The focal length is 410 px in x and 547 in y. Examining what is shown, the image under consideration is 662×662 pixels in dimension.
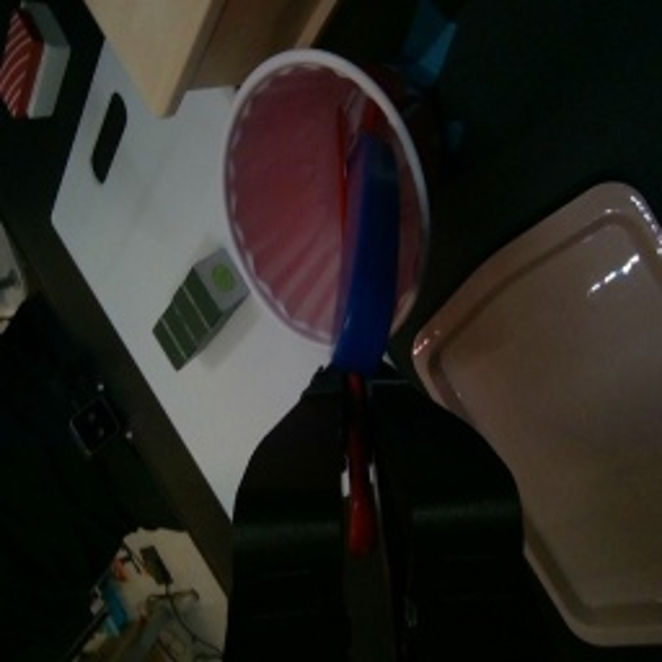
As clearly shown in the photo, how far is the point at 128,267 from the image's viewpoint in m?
0.431

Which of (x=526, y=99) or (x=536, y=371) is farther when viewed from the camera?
(x=536, y=371)

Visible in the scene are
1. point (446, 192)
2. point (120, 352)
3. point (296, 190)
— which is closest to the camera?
point (296, 190)

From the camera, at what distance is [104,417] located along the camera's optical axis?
1.762 ft

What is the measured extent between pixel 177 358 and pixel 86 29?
23.3cm

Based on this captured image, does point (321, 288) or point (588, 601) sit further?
point (588, 601)

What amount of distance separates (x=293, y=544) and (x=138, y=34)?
205 mm

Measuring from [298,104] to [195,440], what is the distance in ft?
1.178

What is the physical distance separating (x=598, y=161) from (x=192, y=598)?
8.989ft

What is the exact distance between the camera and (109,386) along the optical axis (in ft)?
1.722

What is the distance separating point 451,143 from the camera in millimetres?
248

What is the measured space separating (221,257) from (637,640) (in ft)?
1.259

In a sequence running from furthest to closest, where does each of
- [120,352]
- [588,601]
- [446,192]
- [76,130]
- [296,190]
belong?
[120,352] → [76,130] → [588,601] → [446,192] → [296,190]

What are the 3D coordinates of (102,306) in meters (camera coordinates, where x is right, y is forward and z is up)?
(-0.276, 0.478, 0.023)

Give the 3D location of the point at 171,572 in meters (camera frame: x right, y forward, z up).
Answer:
(-0.989, 2.453, -1.103)

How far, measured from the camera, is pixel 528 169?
23.2 cm

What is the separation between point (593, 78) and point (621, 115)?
0.066 ft

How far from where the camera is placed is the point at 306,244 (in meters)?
0.228

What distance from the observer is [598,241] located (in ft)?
0.741

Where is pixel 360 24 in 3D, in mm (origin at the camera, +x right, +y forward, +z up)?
(17, 251, 144)

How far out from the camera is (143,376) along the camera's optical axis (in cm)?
48.1

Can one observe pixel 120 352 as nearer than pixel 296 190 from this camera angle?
No

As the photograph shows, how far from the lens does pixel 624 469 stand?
25.8cm
